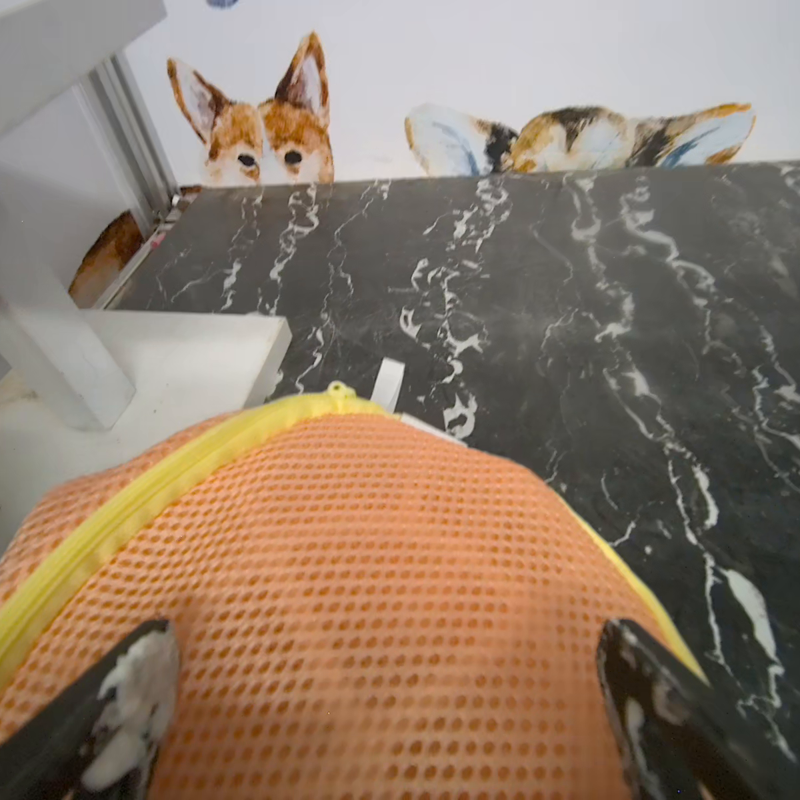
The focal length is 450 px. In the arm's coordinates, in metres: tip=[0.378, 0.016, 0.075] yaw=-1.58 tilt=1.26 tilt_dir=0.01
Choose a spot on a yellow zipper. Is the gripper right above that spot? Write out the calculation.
Yellow zipper: at (153, 477)
Spot straight below the gripper: (393, 655)
Gap right in the image ≈ -0.064 m
Gap up in the image ≈ 0.038 m
Image right, in the arm's axes = (cos(yaw), sin(yaw)) = (cos(-1.58), sin(-1.58)) = (-0.009, -1.000)
Image up, in the arm's axes = (-sin(yaw), cos(yaw)) = (1.000, -0.009)
Move = gap right * image right + gap up * image up = -0.064 * (-0.009, -1.000) + 0.038 * (1.000, -0.009) = (0.039, 0.064) m
Target = tip + move = (0.378, 0.016) + (0.039, 0.064) = (0.417, 0.080) m
Length of the move = sqrt(0.039^2 + 0.064^2) = 0.075 m
Lined up (within 0.02 m)? 0.075 >= 0.02, so no
